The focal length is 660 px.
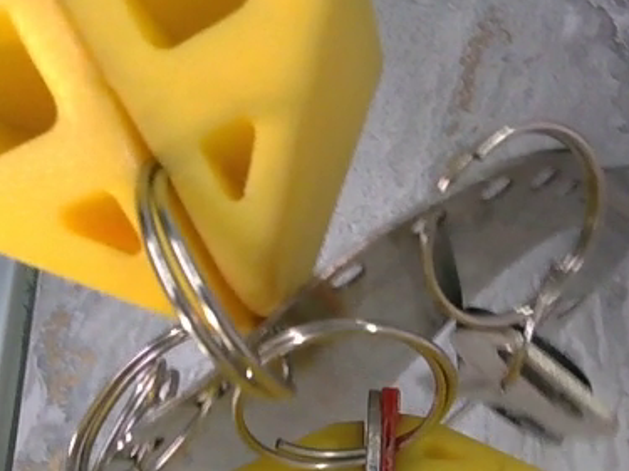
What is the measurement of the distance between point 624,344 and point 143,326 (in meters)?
0.178

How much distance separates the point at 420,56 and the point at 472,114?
44 millimetres

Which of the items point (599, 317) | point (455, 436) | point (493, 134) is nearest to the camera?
point (455, 436)

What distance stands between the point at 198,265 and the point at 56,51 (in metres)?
0.021

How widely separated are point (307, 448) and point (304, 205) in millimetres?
35

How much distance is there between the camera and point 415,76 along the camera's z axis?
0.995 ft

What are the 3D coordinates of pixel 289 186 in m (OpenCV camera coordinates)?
(-0.002, -0.004, 0.059)

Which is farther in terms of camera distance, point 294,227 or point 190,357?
point 190,357

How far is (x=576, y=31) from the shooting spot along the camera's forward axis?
0.996ft

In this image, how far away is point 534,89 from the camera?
0.289 meters

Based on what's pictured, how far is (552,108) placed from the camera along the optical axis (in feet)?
0.925

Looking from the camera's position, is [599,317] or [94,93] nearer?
[94,93]

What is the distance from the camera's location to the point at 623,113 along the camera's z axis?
10.83 inches

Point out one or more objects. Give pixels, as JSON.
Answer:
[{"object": "keyring", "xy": [200, 302]}]

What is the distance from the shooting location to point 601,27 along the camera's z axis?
30.2 cm

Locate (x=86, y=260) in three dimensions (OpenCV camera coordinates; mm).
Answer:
(-20, 2, 60)

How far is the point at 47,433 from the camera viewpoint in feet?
0.797

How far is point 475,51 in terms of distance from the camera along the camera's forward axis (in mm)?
307
